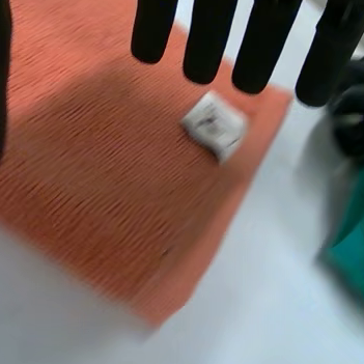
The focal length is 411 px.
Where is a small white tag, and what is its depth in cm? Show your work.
Position in the image: (213, 126)
Endpoints: (194, 106), (239, 144)
Apparent size = √((239 − 194)² + (144 − 106)²) = 59 px
True size ≈ 3.6 cm
Distance from the camera = focal length × true size ÷ apparent size = 411 × 3.6 ÷ 59 = 25.1 cm
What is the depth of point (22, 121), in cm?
17.9
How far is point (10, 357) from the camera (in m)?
0.124
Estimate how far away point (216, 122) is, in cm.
24.8
